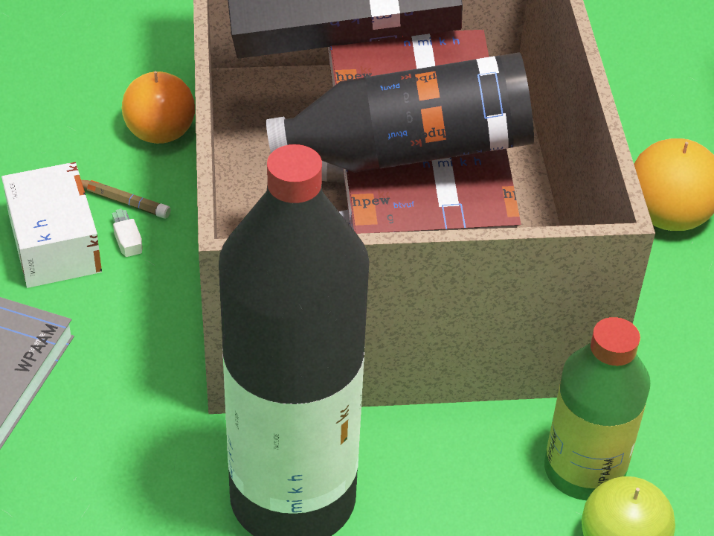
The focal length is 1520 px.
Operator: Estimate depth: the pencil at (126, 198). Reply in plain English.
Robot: About 123.8 cm.
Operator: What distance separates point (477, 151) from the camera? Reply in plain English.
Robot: It's 110.7 cm away.
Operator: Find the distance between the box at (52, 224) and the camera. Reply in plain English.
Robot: Estimated at 116.5 cm.
